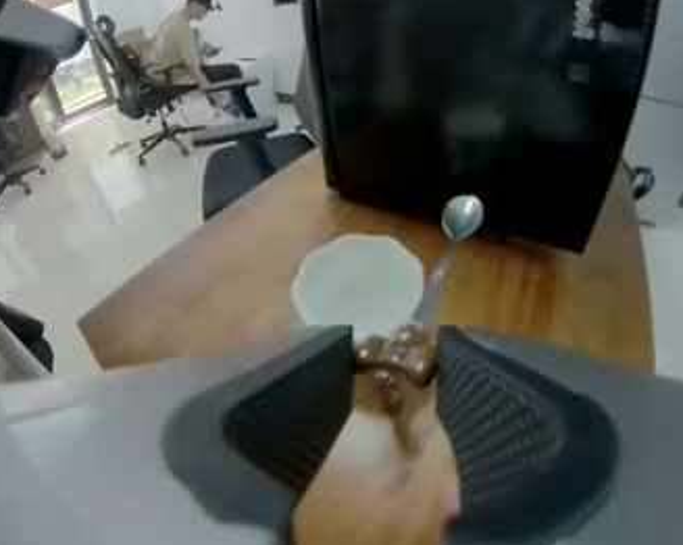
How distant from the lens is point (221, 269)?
1.345ft

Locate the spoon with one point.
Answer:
(457, 219)

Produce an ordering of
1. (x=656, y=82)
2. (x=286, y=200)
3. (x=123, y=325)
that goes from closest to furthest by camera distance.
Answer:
(x=123, y=325) < (x=286, y=200) < (x=656, y=82)

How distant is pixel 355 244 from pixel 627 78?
0.938ft

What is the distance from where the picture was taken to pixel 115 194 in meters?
2.17

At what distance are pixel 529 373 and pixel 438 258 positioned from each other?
310 millimetres

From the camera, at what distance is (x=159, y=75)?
1952 millimetres

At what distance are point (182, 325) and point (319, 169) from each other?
1.118 feet

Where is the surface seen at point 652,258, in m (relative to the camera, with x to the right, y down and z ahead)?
(1.423, 0.043, 1.062)

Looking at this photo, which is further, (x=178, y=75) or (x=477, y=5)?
(x=178, y=75)

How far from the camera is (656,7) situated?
0.10m

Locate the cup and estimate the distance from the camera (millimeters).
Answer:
(363, 281), 300 millimeters

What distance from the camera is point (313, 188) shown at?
0.51 meters

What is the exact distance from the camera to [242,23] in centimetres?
244.8

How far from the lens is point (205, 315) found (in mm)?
366

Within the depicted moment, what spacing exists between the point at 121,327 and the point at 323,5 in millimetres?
444

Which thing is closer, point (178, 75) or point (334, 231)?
point (334, 231)

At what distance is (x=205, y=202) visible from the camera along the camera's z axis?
1.10m

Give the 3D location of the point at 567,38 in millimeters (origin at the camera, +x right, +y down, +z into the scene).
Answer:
(182, -180, 163)
